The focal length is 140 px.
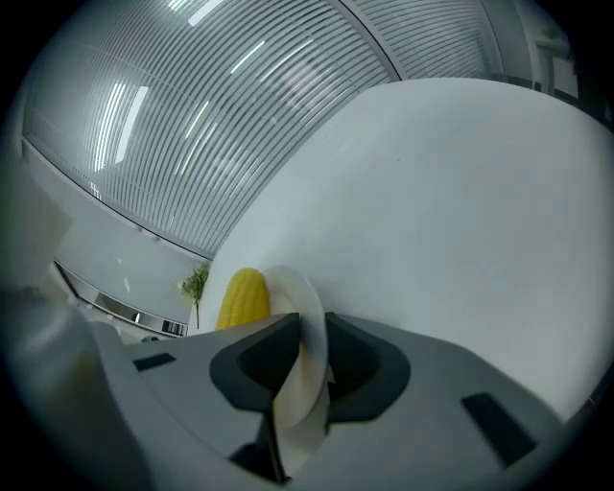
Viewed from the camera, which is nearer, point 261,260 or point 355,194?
point 355,194

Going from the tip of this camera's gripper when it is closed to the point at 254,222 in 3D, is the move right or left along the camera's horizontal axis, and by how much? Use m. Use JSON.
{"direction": "left", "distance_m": 0.134}

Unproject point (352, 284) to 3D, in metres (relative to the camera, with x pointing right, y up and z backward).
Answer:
(0.034, -0.031, -0.106)

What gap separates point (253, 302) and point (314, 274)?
0.223 ft

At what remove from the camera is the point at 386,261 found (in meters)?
0.096

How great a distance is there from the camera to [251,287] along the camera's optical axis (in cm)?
14.4

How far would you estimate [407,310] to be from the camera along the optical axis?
0.072 m

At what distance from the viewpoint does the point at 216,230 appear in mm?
547

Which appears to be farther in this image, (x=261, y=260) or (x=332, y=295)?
(x=261, y=260)

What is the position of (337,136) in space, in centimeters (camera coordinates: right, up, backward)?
(6.0, 22.4, -26.0)

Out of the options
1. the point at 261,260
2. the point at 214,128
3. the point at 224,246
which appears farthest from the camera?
the point at 224,246

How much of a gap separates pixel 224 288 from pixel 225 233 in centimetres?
32.7

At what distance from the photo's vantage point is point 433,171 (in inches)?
3.66

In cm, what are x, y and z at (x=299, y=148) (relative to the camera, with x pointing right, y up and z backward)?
(-2.8, 31.4, -42.6)

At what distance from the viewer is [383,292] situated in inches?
3.44

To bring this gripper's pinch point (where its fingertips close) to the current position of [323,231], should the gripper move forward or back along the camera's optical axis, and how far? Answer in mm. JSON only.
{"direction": "forward", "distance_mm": 52}

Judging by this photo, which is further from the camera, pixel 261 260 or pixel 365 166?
pixel 261 260

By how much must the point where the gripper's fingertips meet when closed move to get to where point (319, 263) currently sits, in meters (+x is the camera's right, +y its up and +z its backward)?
(0.018, 0.034, -0.034)

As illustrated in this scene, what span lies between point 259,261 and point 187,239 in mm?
541

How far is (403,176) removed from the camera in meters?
0.113

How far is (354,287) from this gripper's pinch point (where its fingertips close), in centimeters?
4.6

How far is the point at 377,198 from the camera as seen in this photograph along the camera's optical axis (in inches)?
4.92

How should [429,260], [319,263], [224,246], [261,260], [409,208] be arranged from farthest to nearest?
[224,246] → [261,260] → [319,263] → [409,208] → [429,260]

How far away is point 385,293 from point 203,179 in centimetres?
57.6

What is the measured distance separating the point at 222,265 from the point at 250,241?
199 millimetres

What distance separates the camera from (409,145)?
121 mm
